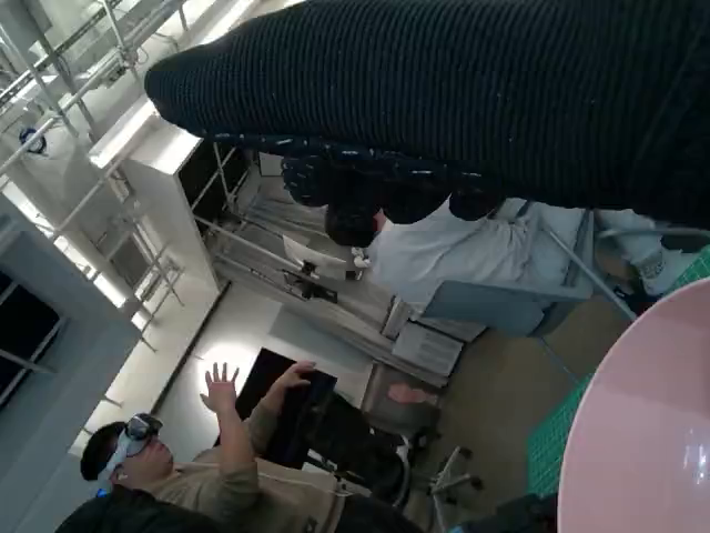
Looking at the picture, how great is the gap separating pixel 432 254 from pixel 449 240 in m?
0.07

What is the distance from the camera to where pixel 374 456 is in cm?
245.5

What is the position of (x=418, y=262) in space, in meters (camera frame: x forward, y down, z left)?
(1.355, -0.007, -0.197)

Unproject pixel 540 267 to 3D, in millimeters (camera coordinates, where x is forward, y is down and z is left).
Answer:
(1290, 6, -542)

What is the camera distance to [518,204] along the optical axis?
1.41 m

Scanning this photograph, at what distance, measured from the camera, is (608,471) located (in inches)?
11.10

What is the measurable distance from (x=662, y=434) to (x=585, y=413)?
0.05 meters

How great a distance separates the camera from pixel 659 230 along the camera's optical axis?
1.34 metres

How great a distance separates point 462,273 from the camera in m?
1.31

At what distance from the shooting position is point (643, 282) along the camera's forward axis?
4.739 ft

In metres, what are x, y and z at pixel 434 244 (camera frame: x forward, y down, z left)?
(1.338, -0.060, -0.241)

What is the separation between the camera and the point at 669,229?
1334 mm

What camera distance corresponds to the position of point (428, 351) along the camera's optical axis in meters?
3.91

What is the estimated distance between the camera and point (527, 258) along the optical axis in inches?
50.58
